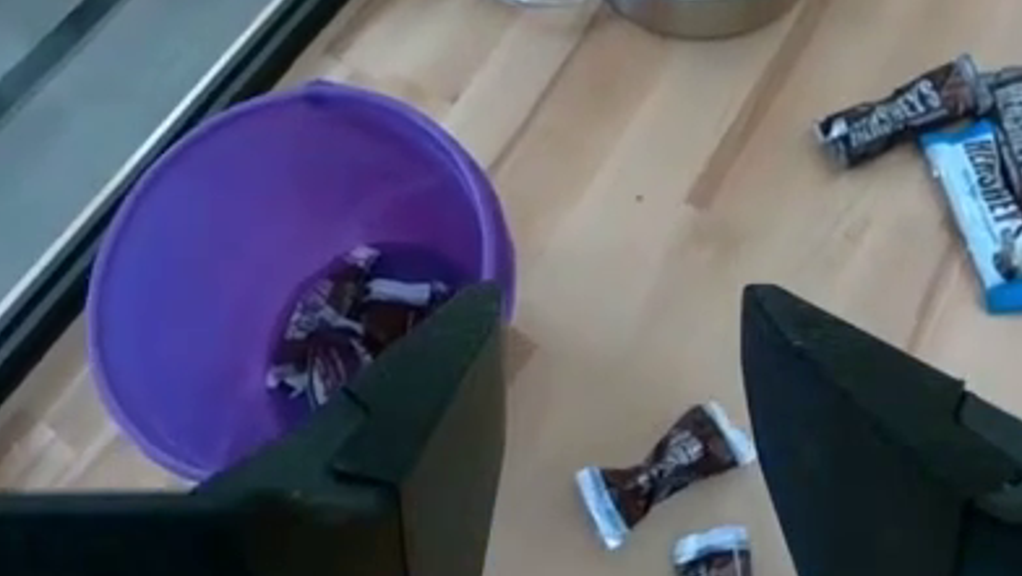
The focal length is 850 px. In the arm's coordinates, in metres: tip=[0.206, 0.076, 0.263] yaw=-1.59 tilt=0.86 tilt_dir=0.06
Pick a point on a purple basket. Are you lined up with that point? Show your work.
Purple basket: pixel (319, 173)
Spot straight below the gripper: (638, 537)
Gap right in the picture ≈ -0.130 m
Gap up in the picture ≈ 0.142 m
Picture right, in the arm's axes = (cos(yaw), sin(yaw)) = (cos(-1.59), sin(-1.59)) = (-0.019, -1.000)
Picture up, in the arm's axes = (-sin(yaw), cos(yaw)) = (1.000, -0.019)
Move = gap right · picture right + gap up · picture up = -0.130 · (-0.019, -1.000) + 0.142 · (1.000, -0.019) = (0.144, 0.127) m
New position = tip + move = (0.206, 0.076) + (0.144, 0.127) = (0.350, 0.203) m
Distance to move = √(0.144² + 0.127²) = 0.192 m
Lined up (within 0.02 m)? 0.192 ≥ 0.02, so no
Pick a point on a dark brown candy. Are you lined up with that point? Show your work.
Dark brown candy: pixel (939, 100)
Spot straight below the gripper: (638, 537)
Gap right in the picture ≈ 0.153 m
Gap up in the picture ≈ 0.188 m
Picture right, in the arm's axes = (cos(yaw), sin(yaw)) = (cos(-1.59), sin(-1.59)) = (-0.019, -1.000)
Picture up, in the arm's axes = (-sin(yaw), cos(yaw)) = (1.000, -0.019)
Move = gap right · picture right + gap up · picture up = 0.153 · (-0.019, -1.000) + 0.188 · (1.000, -0.019) = (0.185, -0.157) m
New position = tip + move = (0.206, 0.076) + (0.185, -0.157) = (0.391, -0.081) m
Distance to move = √(0.185² + (-0.157)²) = 0.243 m
Lined up (within 0.02 m)? 0.243 ≥ 0.02, so no
